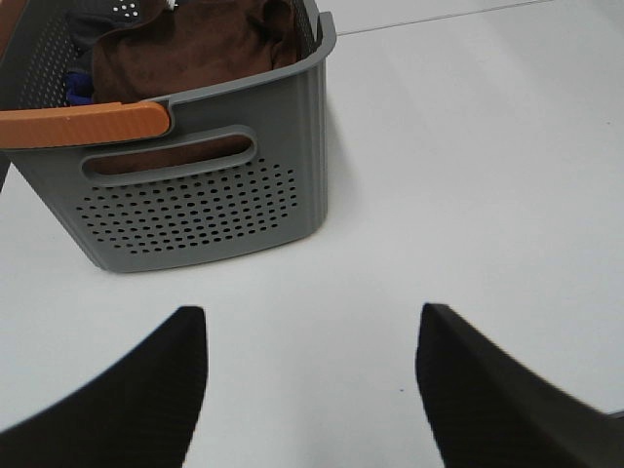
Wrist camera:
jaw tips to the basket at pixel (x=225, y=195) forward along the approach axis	0.264 m
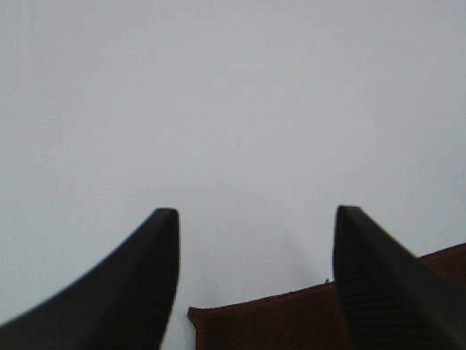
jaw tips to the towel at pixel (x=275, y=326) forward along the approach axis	0.076 m
